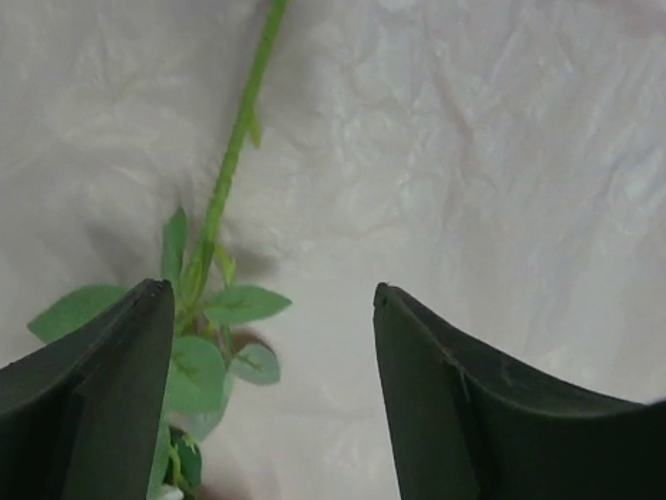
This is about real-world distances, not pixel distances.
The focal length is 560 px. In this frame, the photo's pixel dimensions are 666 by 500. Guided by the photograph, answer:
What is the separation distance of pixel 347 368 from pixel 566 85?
15.1 cm

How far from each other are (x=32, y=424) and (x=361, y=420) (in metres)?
0.24

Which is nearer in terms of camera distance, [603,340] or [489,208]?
[489,208]

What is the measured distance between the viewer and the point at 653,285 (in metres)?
0.26

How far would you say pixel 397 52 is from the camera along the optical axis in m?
0.19

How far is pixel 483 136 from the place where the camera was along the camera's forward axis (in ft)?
0.71

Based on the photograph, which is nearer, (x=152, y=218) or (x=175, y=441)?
(x=152, y=218)

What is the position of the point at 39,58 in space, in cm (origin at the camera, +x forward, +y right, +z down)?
(17.3, -9.6, -6.3)

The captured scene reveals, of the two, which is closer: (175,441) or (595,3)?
(595,3)

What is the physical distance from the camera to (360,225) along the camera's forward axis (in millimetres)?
228

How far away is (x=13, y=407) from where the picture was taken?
0.06 m

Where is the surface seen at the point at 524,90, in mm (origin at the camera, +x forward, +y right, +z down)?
(209, 70, -58)

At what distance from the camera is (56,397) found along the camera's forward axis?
0.237 ft

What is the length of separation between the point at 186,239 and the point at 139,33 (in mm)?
75

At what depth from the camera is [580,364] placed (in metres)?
0.29

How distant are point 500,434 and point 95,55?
0.17m

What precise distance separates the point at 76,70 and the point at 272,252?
0.326ft

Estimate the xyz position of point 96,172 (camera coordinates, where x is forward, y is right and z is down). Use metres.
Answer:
(0.198, -0.086, -0.028)

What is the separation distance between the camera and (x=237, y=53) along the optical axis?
7.26 inches

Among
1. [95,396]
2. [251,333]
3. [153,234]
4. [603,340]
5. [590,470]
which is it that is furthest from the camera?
[603,340]

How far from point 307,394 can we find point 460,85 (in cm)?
15.6

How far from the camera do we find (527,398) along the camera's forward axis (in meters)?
0.07

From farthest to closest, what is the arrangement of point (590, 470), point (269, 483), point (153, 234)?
1. point (269, 483)
2. point (153, 234)
3. point (590, 470)
